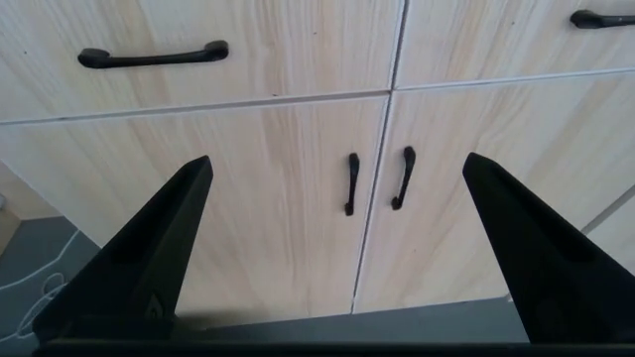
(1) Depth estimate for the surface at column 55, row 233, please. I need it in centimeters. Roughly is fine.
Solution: about 111 centimeters
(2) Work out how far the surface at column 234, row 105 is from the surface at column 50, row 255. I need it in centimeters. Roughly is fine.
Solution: about 112 centimeters
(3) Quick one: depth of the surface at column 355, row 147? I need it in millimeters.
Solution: about 445 millimeters
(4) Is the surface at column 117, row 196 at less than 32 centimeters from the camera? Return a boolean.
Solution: false
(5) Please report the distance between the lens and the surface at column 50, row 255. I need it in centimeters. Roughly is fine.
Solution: about 107 centimeters
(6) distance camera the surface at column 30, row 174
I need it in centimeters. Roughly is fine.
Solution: about 42 centimeters
